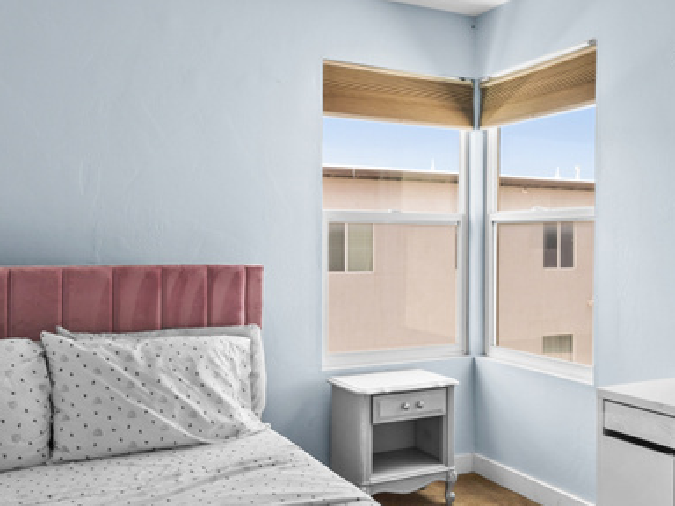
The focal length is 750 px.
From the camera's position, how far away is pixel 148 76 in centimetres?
344

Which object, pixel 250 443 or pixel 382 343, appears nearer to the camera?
pixel 250 443

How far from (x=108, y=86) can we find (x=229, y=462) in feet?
5.84

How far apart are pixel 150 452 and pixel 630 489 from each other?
163 centimetres

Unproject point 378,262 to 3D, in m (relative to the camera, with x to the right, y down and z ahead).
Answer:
(0.24, 0.05, 4.08)

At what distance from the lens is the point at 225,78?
3602 mm

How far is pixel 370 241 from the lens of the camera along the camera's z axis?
405 centimetres

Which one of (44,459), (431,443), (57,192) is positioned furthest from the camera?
(431,443)

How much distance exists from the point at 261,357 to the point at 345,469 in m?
0.77

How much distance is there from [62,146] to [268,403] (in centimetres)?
151

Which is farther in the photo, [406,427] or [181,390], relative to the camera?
[406,427]

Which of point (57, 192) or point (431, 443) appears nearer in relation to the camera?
point (57, 192)

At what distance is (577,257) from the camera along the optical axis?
3589 millimetres

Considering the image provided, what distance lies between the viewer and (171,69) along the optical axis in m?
3.49

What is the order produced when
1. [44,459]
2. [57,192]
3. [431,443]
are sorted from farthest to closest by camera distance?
[431,443], [57,192], [44,459]

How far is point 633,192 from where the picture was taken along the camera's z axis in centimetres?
314

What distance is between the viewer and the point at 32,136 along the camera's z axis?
10.6 ft

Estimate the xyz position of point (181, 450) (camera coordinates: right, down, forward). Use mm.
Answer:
(-532, 691, 2687)

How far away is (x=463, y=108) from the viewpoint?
4.20m

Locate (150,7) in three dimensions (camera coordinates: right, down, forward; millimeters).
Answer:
(-825, -1103, 3439)

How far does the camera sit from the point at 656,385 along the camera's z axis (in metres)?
2.60

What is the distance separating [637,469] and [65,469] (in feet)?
6.08

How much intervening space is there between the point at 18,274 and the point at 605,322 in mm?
2473
